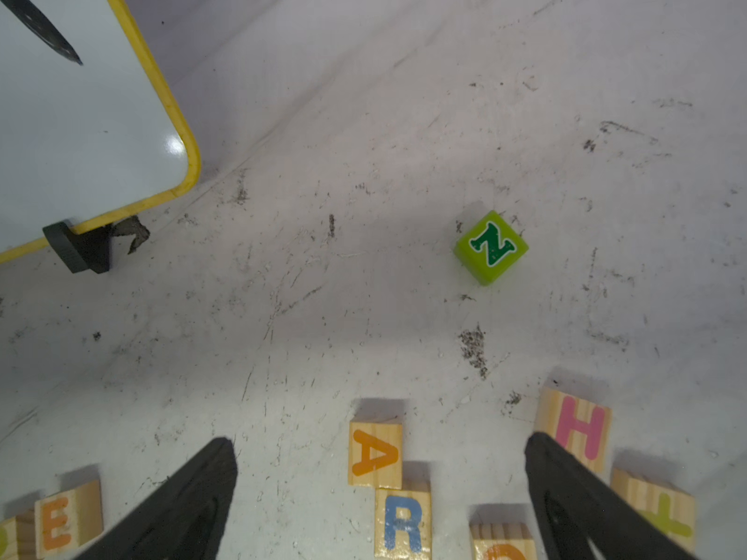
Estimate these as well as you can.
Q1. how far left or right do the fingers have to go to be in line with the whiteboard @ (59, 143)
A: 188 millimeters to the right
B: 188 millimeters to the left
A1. B: 188 millimeters to the left

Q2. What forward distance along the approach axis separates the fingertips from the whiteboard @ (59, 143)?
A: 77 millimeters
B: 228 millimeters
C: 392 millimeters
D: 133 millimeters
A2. D: 133 millimeters

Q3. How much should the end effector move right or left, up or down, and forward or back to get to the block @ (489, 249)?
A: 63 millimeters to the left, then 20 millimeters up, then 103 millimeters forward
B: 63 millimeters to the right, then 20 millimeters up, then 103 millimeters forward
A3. B: 63 millimeters to the right, then 20 millimeters up, then 103 millimeters forward

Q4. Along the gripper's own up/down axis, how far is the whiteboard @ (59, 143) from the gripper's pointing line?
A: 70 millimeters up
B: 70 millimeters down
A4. A: 70 millimeters up

